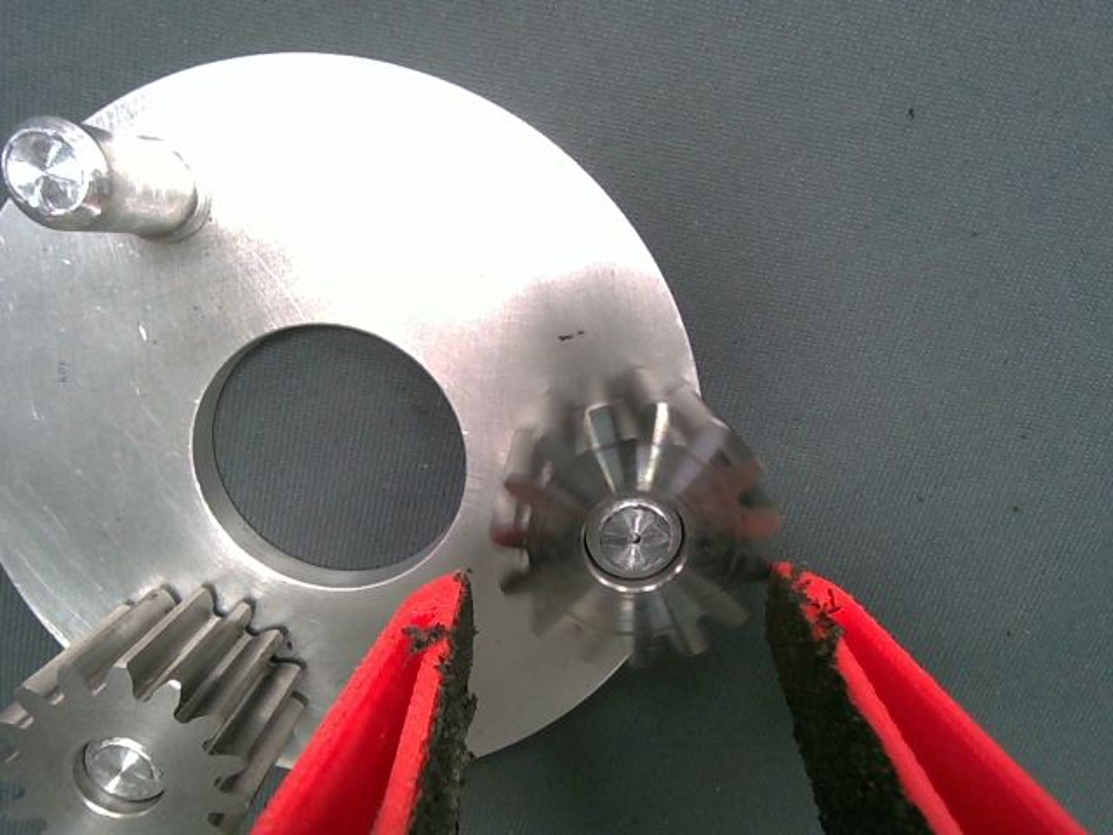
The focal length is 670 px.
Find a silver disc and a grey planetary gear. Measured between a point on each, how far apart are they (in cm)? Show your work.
Silver disc: pixel (388, 207), depth ≈ 10.9 cm
Grey planetary gear: pixel (635, 517), depth ≈ 9.3 cm
Offset in the image plane ≈ 6.2 cm
Depth offset = 10.9 - 9.3 = 1.6 cm
Distance = sqrt(offset in the image plane^2 + depth offset^2) = sqrt(6.2^2 + 1.6^2) = 6.4 cm
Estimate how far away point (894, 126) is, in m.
0.11
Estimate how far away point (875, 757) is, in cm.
6.6
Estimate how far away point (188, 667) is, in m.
0.11
